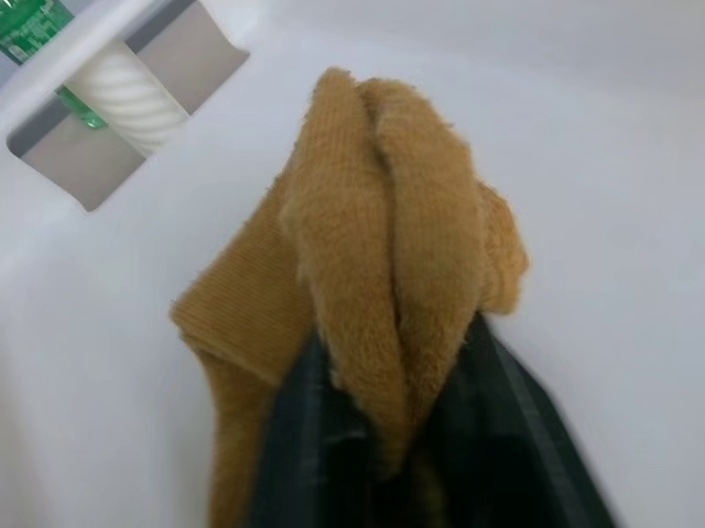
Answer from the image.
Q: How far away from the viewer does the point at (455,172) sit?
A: roughly 0.067 m
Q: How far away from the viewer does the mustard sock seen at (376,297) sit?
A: roughly 0.061 m
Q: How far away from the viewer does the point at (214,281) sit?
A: roughly 0.096 m
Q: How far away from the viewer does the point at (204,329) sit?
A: roughly 0.092 m
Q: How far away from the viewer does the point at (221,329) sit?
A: roughly 0.092 m
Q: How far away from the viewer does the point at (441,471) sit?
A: roughly 0.060 m
